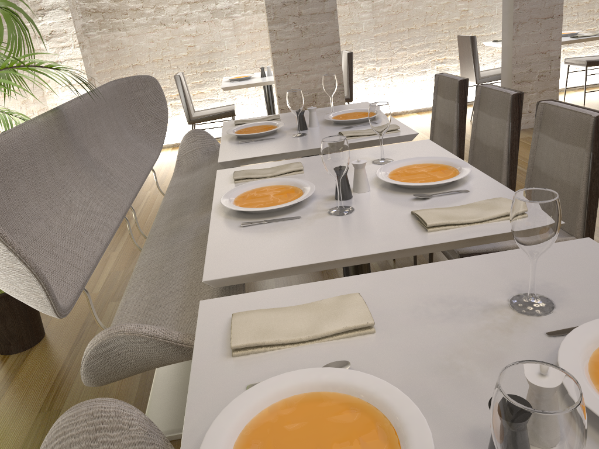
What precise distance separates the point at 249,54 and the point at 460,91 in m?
3.73

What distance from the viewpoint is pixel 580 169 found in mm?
1848

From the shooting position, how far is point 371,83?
249 inches

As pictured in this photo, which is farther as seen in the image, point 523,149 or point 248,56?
point 248,56

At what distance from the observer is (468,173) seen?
5.52 ft

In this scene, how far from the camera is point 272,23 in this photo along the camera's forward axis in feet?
15.0

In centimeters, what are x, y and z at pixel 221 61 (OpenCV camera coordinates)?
(-91, -166, 605)

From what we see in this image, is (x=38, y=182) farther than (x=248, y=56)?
No

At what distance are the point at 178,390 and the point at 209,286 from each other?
0.53 meters

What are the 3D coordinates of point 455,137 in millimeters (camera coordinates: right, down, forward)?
(877, -368, 2903)

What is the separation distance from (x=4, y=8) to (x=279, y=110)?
2924 mm

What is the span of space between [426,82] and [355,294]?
227 inches

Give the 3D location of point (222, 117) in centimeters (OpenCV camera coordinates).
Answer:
(-80, -89, 542)

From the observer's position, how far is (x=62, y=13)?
14.3ft

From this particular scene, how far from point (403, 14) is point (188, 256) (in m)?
4.99

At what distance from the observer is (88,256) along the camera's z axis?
1.80m

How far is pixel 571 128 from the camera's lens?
6.16ft

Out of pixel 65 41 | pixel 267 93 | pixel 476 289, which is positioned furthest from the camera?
pixel 267 93

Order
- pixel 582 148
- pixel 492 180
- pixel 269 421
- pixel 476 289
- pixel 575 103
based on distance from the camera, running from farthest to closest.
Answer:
pixel 575 103 > pixel 582 148 > pixel 492 180 > pixel 476 289 > pixel 269 421

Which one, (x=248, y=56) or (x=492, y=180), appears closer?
(x=492, y=180)

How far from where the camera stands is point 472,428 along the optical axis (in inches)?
29.2

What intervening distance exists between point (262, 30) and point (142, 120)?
3075 millimetres

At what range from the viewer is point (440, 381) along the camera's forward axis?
2.76ft
